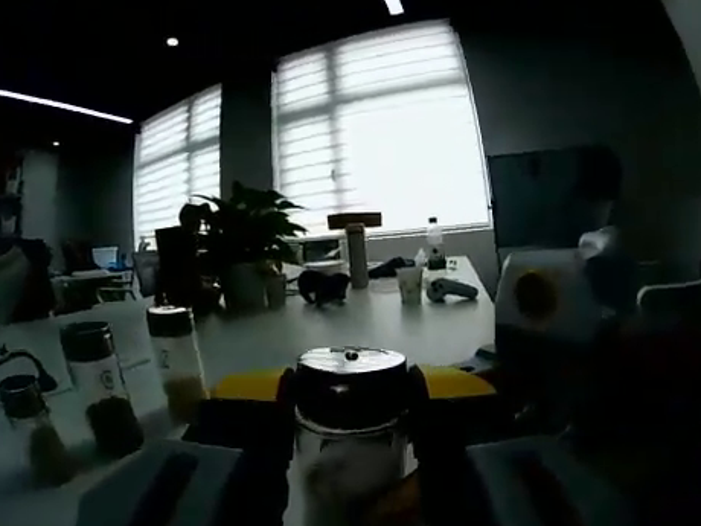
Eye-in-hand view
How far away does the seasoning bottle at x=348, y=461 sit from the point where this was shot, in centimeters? 10.3
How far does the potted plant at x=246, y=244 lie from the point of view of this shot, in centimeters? 87.7
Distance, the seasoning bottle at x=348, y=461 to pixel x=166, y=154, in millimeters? 3993
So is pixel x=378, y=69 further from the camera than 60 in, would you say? Yes
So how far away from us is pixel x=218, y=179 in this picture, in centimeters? 291.2
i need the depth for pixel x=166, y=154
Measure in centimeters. 318.4
